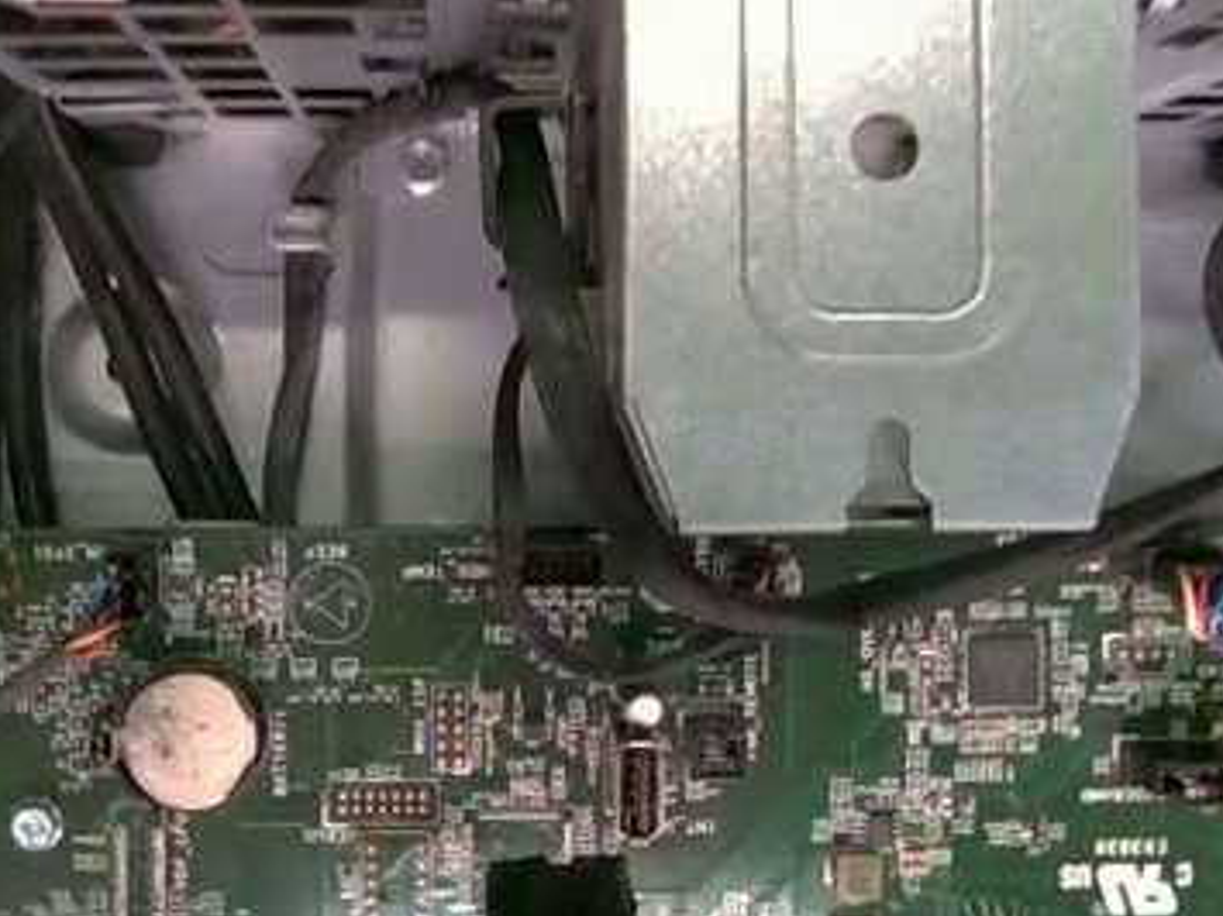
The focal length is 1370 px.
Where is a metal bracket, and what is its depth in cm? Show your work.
Pixel: (873, 222)
Endpoints: (625, 60), (1131, 60)
Span in pixels = 1131 − 625 = 506 px
Actual span ≈ 4.8 cm
Distance = focal length × actual span ÷ span in pixels = 1370 × 4.8 ÷ 506 = 13.0 cm
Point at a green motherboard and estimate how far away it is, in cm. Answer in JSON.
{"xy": [1018, 817], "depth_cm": 21.0}
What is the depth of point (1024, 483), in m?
0.127
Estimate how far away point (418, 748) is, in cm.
20.8
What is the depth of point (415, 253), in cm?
22.4
